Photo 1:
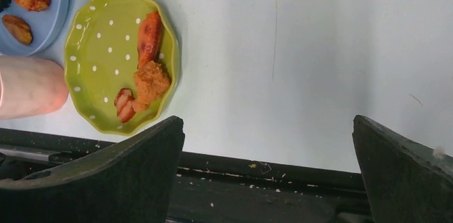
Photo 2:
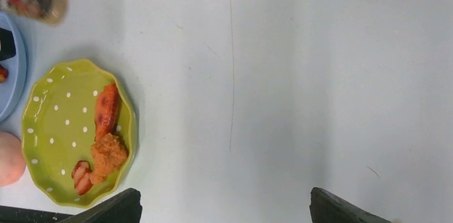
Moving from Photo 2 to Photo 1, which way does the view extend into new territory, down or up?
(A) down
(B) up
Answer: A
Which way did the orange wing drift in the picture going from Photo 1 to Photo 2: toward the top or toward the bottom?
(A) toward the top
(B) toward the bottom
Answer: B
